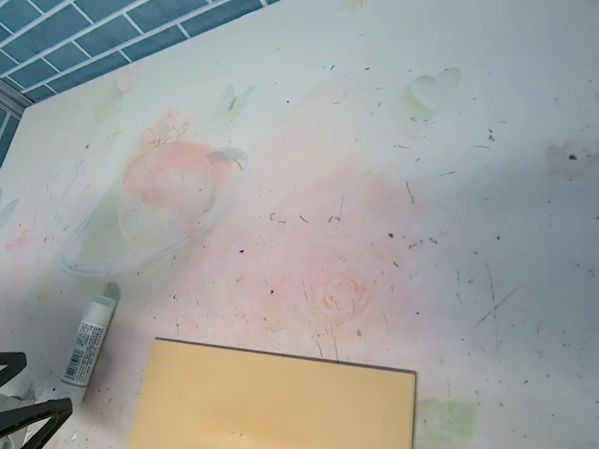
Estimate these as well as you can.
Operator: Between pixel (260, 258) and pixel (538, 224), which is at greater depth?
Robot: pixel (260, 258)
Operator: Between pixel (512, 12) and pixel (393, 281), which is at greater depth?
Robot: pixel (512, 12)
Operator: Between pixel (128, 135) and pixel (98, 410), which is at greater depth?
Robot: pixel (128, 135)
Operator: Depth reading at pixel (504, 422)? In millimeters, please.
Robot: 210 millimeters
